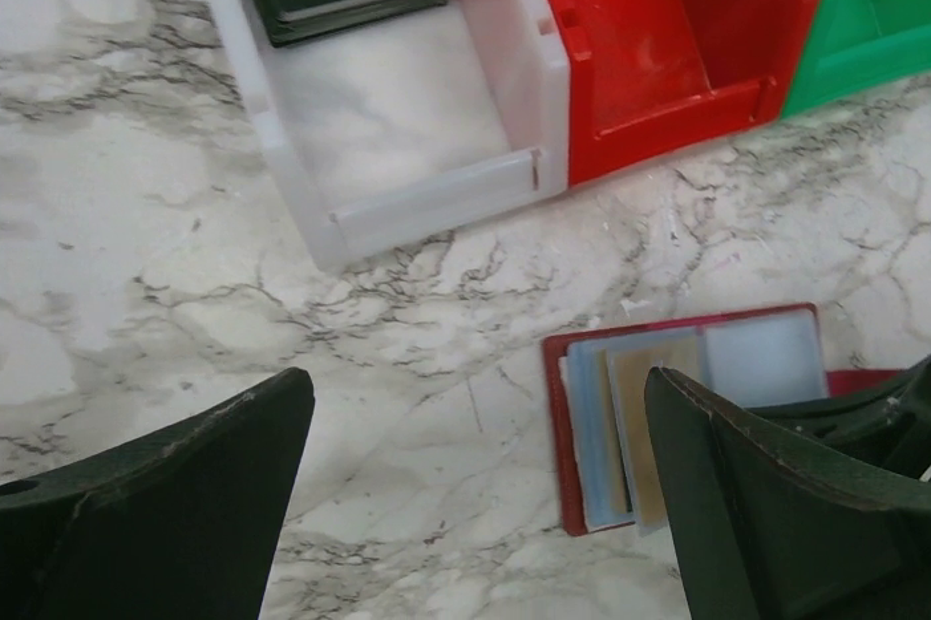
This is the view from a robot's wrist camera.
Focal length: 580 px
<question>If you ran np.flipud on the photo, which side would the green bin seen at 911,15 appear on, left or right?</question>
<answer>right</answer>
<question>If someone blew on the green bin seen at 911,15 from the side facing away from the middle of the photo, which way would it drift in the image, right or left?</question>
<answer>left</answer>
